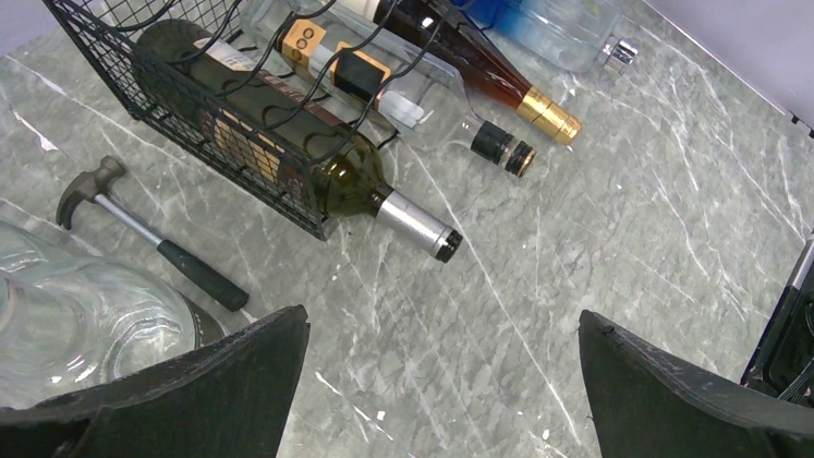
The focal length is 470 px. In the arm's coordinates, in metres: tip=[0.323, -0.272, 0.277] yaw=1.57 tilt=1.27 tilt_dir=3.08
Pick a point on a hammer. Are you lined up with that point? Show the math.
Hammer: at (87, 188)
Where the gripper would land if lowered vertically: (388, 399)
Error right in the picture ≈ -0.251 m
Error up in the picture ≈ 0.151 m
Picture right, in the arm's axes = (cos(yaw), sin(yaw)) = (cos(1.57), sin(1.57)) = (0.001, 1.000)
Picture up, in the arm's axes = (-sin(yaw), cos(yaw)) = (-1.000, 0.001)
Move = error right × picture right + error up × picture up = -0.251 × (0.001, 1.000) + 0.151 × (-1.000, 0.001) = (-0.151, -0.251) m
Goal = tip + move = (0.323, -0.272) + (-0.151, -0.251) = (0.172, -0.523) m
Length of the move = √((-0.151)² + (-0.251)²) = 0.293 m
Lined up (within 0.02 m)? 0.293 ≥ 0.02, so no
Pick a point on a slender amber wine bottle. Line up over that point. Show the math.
Slender amber wine bottle: at (354, 191)
Where the gripper would land if lowered vertically: (388, 399)
Error right in the picture ≈ -0.041 m
Error up in the picture ≈ 0.150 m
Picture right, in the arm's axes = (cos(yaw), sin(yaw)) = (cos(1.57), sin(1.57)) = (0.001, 1.000)
Picture up, in the arm's axes = (-sin(yaw), cos(yaw)) = (-1.000, 0.001)
Move = error right × picture right + error up × picture up = -0.041 × (0.001, 1.000) + 0.150 × (-1.000, 0.001) = (-0.150, -0.041) m
Goal = tip + move = (0.323, -0.272) + (-0.150, -0.041) = (0.173, -0.313) m
Length of the move = √((-0.150)² + (-0.041)²) = 0.156 m
Already lined up (within 0.02 m)? 0.156 ≥ 0.02, so no
